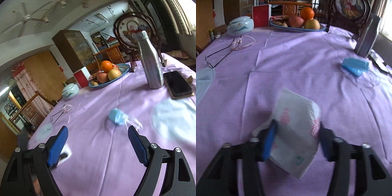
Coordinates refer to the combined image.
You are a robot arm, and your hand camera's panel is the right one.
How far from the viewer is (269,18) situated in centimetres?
39.1

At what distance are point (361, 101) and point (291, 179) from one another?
0.19 metres

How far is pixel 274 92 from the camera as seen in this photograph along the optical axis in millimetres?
156

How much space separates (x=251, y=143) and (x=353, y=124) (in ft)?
0.49

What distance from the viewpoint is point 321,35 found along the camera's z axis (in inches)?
14.90

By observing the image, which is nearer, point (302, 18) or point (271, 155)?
point (271, 155)

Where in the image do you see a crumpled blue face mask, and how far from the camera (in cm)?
(355, 66), 19.1 cm

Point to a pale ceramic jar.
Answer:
(240, 27)

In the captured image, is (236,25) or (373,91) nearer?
(373,91)

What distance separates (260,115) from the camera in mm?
131

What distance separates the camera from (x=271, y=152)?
0.10 meters

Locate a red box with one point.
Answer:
(262, 16)

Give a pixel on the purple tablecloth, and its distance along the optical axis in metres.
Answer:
(296, 62), 0.210 metres

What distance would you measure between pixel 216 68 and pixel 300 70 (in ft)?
0.70

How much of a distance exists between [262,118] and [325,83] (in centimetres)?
13.0

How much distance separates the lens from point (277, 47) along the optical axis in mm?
244

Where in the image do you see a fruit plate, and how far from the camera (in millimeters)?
(296, 30), 344 millimeters

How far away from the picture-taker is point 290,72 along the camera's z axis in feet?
0.62

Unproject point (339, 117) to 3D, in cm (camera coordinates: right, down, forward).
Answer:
(7.2, 3.1, 14.1)

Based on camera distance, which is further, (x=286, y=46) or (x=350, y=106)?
(x=286, y=46)

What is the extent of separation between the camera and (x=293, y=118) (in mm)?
102

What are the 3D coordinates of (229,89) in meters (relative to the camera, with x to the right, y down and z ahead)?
(-0.120, -0.015, 0.150)

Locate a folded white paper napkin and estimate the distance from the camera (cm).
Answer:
(296, 126), 9.8 cm
